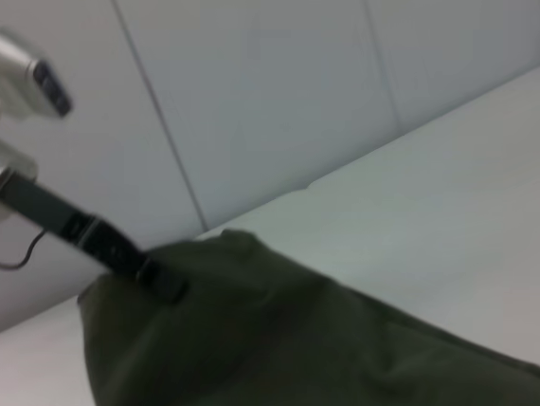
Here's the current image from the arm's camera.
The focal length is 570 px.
the shirt seen at (317, 348) depth value - 0.419 meters
estimated depth of point (41, 296) - 0.747 meters
more distant of point (475, 27) / point (132, 232) - point (475, 27)
point (531, 374) z distance from camera - 0.333 meters
farther target (point (324, 369), point (174, 108)) - point (174, 108)
distance from camera to point (172, 367) - 0.430 meters
